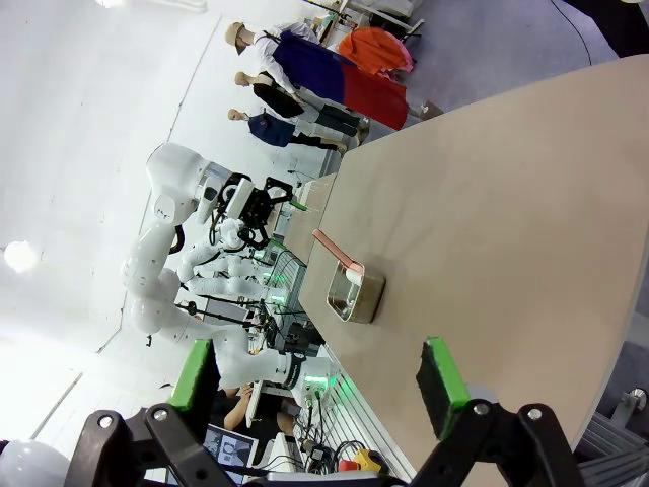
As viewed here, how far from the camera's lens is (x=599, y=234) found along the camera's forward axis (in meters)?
0.31

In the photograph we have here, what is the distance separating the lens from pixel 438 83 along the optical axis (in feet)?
9.27

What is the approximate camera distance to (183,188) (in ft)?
2.32

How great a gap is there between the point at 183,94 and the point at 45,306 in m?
3.62

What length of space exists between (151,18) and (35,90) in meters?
1.94

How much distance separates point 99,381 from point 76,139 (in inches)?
122.98

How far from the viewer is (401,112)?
2635 millimetres

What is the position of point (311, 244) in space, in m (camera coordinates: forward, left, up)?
(2.199, 0.089, 0.030)

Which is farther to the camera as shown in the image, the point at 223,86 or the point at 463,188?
the point at 223,86

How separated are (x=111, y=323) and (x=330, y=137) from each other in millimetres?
4052

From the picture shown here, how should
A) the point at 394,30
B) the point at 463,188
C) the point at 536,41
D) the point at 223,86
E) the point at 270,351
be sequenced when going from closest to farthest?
the point at 463,188, the point at 270,351, the point at 536,41, the point at 394,30, the point at 223,86

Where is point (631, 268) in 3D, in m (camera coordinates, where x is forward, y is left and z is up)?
(0.263, -0.291, -0.018)

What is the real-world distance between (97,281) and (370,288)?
4.89m

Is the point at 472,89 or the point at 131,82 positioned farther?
the point at 131,82

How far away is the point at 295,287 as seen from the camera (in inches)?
91.34

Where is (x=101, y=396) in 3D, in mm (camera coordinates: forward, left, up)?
(3206, 2422, -1585)

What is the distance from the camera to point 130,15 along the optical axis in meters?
3.81

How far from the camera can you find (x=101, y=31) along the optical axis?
374.7cm

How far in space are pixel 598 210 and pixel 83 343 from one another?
515.9 cm

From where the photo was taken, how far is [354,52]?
314.4 centimetres

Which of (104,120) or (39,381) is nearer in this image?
(39,381)

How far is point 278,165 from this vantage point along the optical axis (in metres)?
4.98

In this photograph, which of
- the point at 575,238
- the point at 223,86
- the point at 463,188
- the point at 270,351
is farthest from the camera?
the point at 223,86
